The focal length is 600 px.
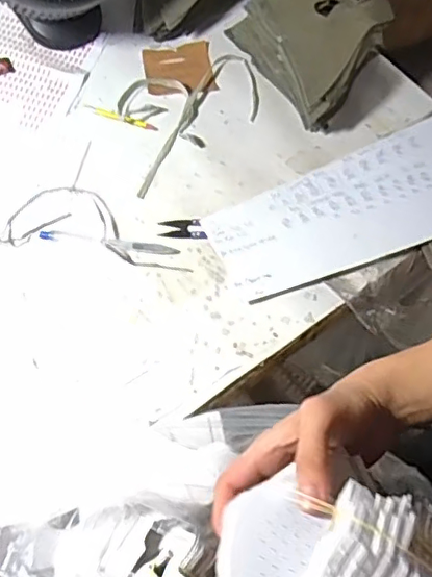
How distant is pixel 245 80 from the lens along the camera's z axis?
743 mm

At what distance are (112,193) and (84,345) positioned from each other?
176 mm

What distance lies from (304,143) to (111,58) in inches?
10.58

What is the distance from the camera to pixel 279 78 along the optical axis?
0.706 metres

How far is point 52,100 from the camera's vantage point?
72.7 centimetres

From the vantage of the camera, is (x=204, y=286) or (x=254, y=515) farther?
(x=204, y=286)

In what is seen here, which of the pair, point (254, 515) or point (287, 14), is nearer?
point (254, 515)

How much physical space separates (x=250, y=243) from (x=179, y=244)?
7.5cm

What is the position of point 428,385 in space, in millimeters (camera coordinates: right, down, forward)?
(149, 69, 423)

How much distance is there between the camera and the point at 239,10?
75.5cm

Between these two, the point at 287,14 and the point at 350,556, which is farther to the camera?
the point at 287,14

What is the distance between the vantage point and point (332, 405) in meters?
0.399

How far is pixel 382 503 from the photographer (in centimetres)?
36.2

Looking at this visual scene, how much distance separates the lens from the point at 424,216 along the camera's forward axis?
2.110 ft

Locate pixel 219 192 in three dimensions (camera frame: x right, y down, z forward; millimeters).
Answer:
(3, -107, 671)

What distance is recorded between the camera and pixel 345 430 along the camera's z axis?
1.353 ft

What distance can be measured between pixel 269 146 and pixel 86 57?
263 millimetres

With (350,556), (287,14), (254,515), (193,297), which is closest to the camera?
(350,556)

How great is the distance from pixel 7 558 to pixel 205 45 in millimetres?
620

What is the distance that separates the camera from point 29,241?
63.5 cm

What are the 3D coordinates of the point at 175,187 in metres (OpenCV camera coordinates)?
(-0.045, -0.112, 0.670)

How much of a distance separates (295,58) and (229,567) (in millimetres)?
524

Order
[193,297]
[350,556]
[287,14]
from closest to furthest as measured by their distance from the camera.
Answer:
1. [350,556]
2. [193,297]
3. [287,14]
